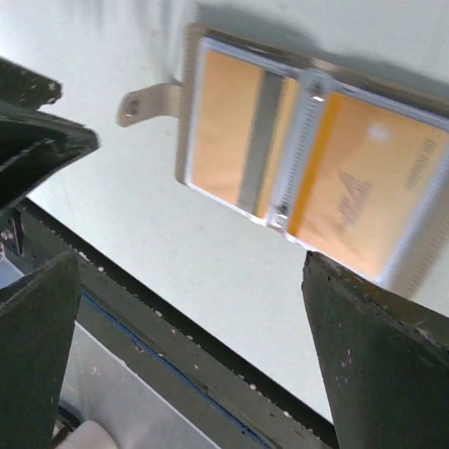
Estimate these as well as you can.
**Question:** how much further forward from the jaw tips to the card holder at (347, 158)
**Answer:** 6.5 cm from the fingertips.

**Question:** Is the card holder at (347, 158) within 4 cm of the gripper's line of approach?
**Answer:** nope

